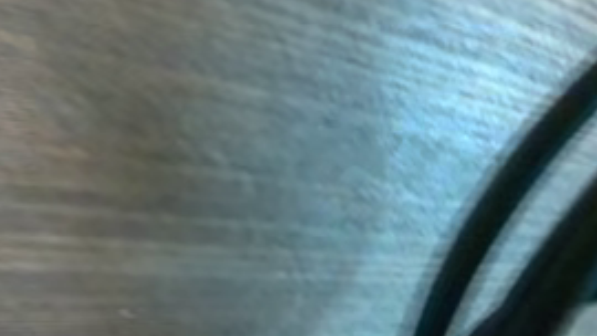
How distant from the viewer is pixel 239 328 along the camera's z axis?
0.461 ft

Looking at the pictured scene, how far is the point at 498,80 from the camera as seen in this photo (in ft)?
0.50

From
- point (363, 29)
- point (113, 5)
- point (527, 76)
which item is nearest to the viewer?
point (113, 5)

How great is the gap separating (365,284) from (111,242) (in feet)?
0.17

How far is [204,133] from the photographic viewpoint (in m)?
0.12

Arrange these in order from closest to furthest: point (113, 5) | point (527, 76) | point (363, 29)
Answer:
point (113, 5), point (363, 29), point (527, 76)

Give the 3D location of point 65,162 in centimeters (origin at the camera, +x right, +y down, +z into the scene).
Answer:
(-3.4, -0.1, 11.7)

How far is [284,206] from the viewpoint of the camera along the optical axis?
13.7 centimetres

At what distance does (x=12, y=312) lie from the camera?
121 mm

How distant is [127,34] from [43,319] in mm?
46

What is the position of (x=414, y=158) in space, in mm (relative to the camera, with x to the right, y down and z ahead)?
(24, -2, 148)

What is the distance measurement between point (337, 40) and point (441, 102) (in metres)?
0.03

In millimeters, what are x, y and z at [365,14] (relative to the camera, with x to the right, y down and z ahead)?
(13, -28, 132)

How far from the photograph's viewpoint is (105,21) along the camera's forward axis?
0.371 ft

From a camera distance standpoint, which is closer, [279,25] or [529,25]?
[279,25]

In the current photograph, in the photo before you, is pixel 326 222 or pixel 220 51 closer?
pixel 220 51

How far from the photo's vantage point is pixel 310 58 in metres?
0.13

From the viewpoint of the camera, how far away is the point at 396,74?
0.457ft

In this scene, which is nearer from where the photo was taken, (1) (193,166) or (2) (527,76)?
(1) (193,166)

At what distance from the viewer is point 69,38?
112 millimetres

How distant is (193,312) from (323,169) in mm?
34
